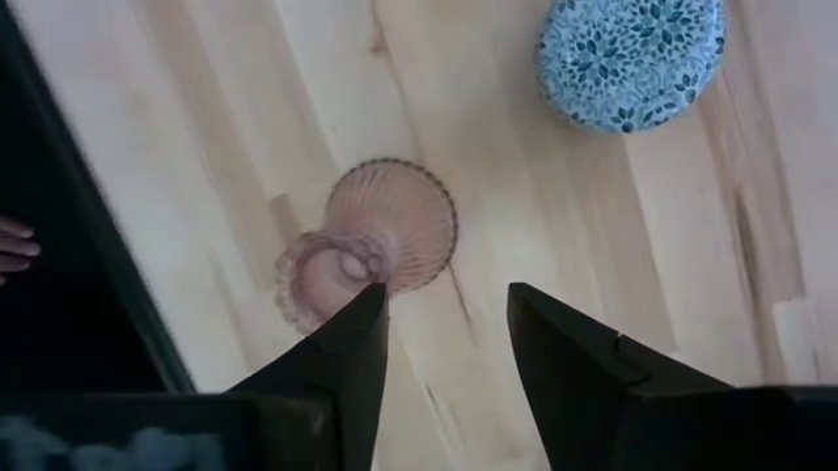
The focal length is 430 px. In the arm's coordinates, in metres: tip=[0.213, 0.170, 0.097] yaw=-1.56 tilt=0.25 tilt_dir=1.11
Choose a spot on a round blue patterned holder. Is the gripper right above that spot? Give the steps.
Round blue patterned holder: at (630, 51)
Going straight down, the gripper lands at: (487, 221)
Error right in the picture: about 0.048 m
Error up in the picture: about 0.070 m
Picture right, in the arm's axes = (cos(yaw), sin(yaw)) = (cos(-1.56), sin(-1.56)) = (0.011, -1.000)
Picture up, in the arm's axes = (-sin(yaw), cos(yaw)) = (1.000, 0.011)
Move = error right * picture right + error up * picture up = 0.048 * (0.011, -1.000) + 0.070 * (1.000, 0.011) = (0.071, -0.047) m
New position = tip + move = (0.213, 0.170) + (0.071, -0.047) = (0.284, 0.123) m
Distance to move = sqrt(0.071^2 + (-0.047)^2) = 0.085 m
Lined up (within 0.02 m)? 0.085 >= 0.02, so no
